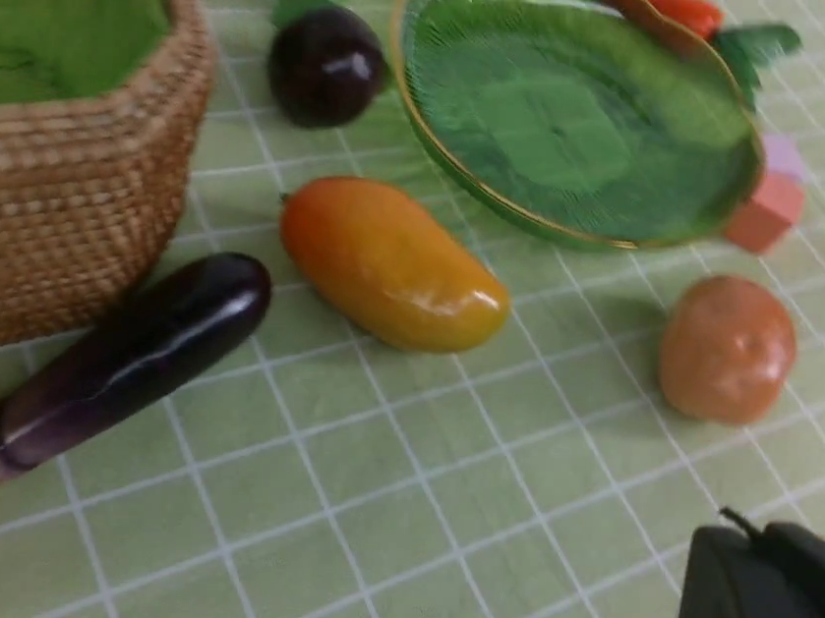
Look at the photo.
> To put a marker next to the eggplant near column 180, row 325 on the side nearest the lumpy orange-brown potato near column 731, row 345, should it go on the right or left of the eggplant near column 180, row 325 in the photo?
right
> Copying the photo's arrangement of the fruit near column 384, row 263 and the eggplant near column 180, row 325 onto a shelf, which side would the eggplant near column 180, row 325 occupy, right or left?
left
> In normalised coordinates running from -1 at the left edge to +1 at the right edge, is the lumpy orange-brown potato near column 731, row 345's horizontal coordinate positive or negative?
positive
